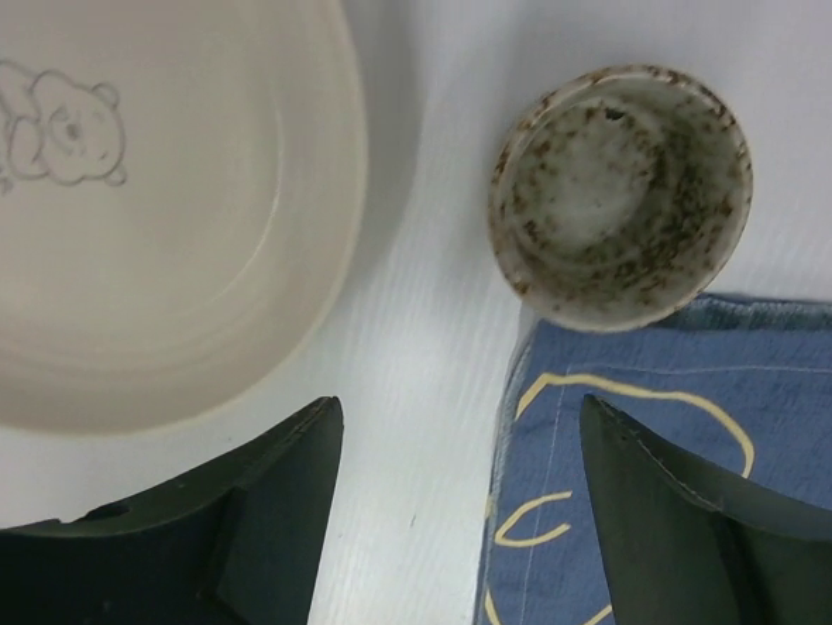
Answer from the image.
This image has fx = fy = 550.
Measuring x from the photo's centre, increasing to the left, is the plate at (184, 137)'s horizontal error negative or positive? Positive.
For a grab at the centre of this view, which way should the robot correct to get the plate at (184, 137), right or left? Left.
